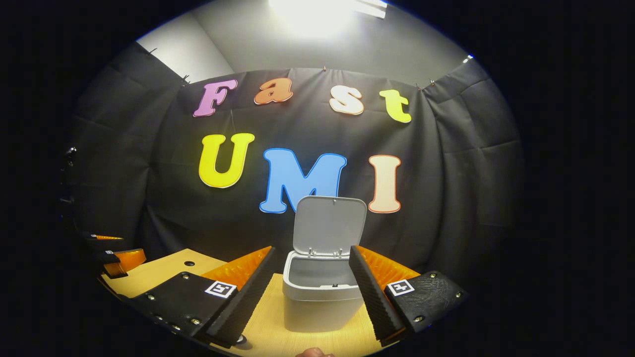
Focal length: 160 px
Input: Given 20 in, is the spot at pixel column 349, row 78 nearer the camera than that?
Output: no
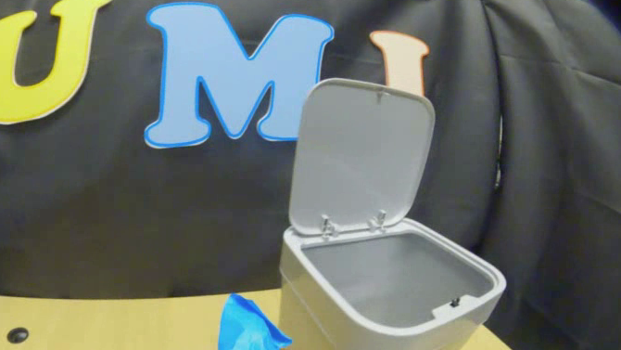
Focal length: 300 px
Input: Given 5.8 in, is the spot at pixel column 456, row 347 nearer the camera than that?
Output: no
